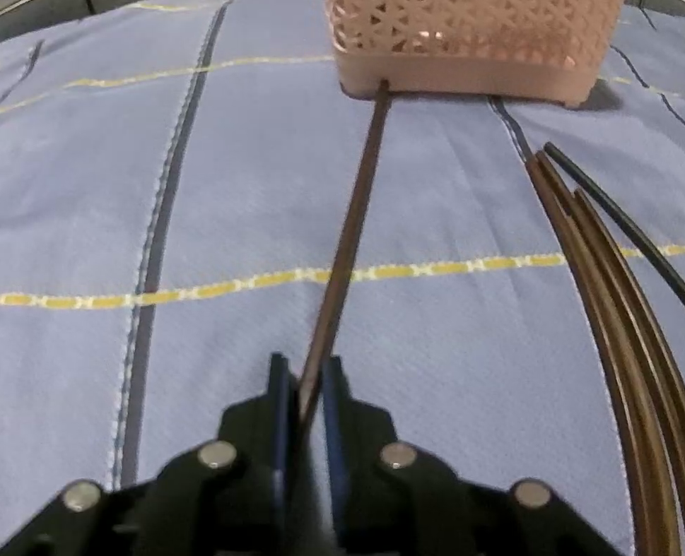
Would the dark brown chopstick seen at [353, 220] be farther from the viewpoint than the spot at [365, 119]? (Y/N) N
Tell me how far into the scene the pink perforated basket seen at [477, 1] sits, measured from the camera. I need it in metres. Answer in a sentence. The distance between the lens and the pink perforated basket seen at [477, 1] is 0.168 metres.
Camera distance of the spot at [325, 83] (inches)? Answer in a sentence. The distance between the lens and the spot at [325, 83] is 8.5 inches.
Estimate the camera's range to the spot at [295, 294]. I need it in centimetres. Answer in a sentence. From the viewpoint of this photo, the spot at [295, 294] is 14.4 centimetres away.
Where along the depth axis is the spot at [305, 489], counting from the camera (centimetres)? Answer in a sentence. The depth of the spot at [305, 489] is 11.0 centimetres.
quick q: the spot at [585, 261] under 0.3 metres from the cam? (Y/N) Y
